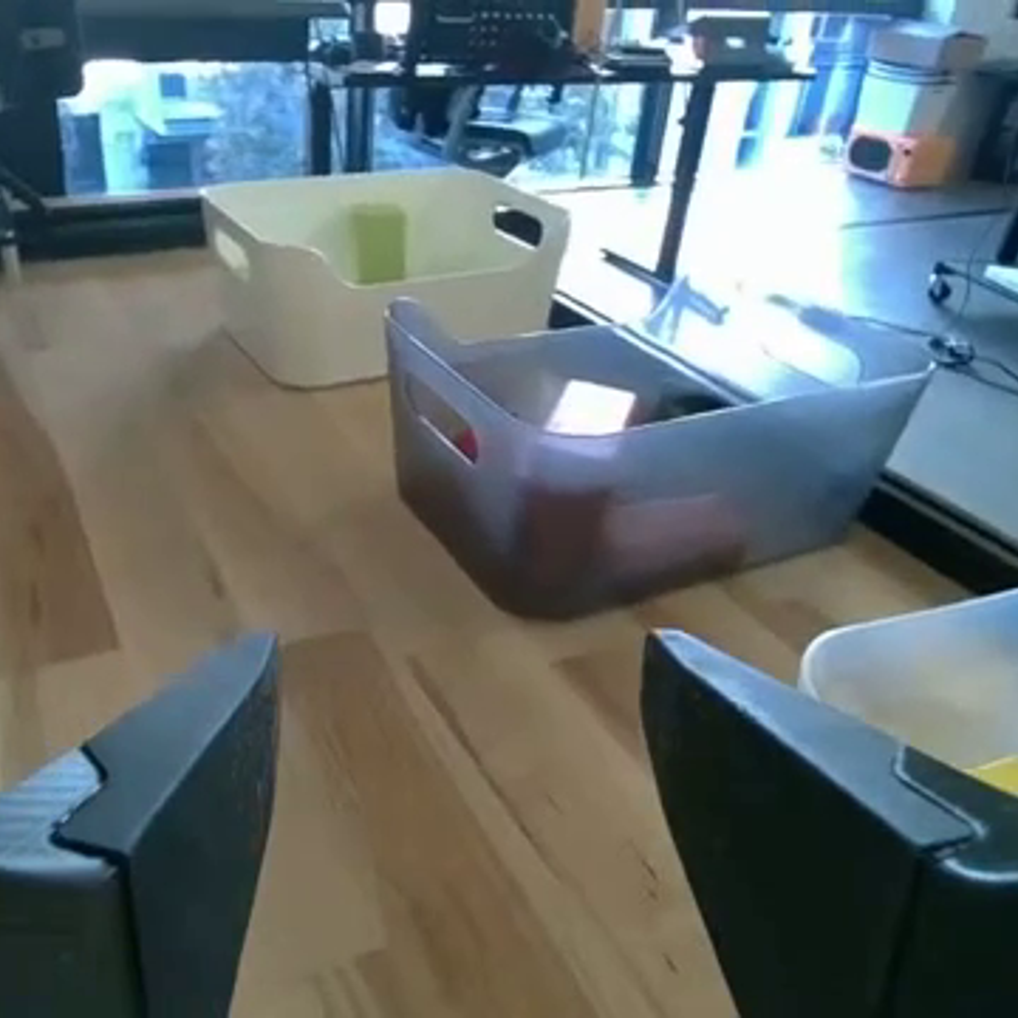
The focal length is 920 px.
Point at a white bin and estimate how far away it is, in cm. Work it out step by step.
Pixel: (301, 315)
Opposite edges: (224, 289), (557, 263)
Span in pixels = sqrt((557 - 224)**2 + (289 - 263)**2) = 334 px
Physical span ~ 19.2 cm
Distance from the camera = focal length * physical span / span in pixels = 920 * 19.2 / 334 = 52.9 cm
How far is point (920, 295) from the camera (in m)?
3.449
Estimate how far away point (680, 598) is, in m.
0.362
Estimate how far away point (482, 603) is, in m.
0.359
